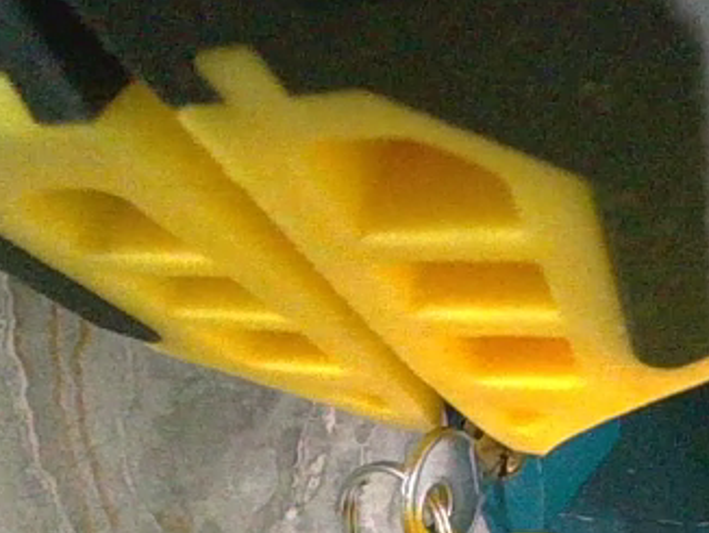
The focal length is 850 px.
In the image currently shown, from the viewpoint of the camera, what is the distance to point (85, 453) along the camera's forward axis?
108 millimetres

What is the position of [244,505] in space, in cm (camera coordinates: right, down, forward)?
(-1.6, 3.4, 12.3)

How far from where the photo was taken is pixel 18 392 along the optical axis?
104mm

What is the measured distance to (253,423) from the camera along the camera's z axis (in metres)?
0.126

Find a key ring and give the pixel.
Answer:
[401, 531]

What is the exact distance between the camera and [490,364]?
0.243ft

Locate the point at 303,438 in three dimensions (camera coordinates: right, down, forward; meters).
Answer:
(-0.008, 0.026, 0.132)

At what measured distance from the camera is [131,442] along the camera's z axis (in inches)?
4.43

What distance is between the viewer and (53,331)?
108mm

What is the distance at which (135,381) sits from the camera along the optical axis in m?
0.115

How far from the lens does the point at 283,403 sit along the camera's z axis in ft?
0.429
